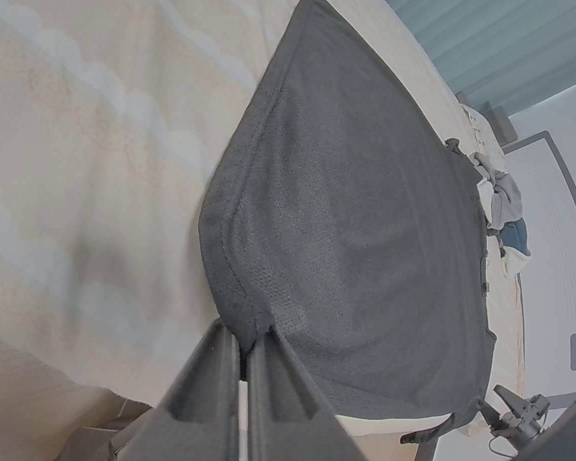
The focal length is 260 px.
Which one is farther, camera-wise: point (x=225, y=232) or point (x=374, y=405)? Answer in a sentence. Point (x=374, y=405) is deeper.
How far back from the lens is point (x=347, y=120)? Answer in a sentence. The depth is 21.5 cm.
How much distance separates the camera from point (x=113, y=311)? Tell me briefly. Close to 8.2 cm.
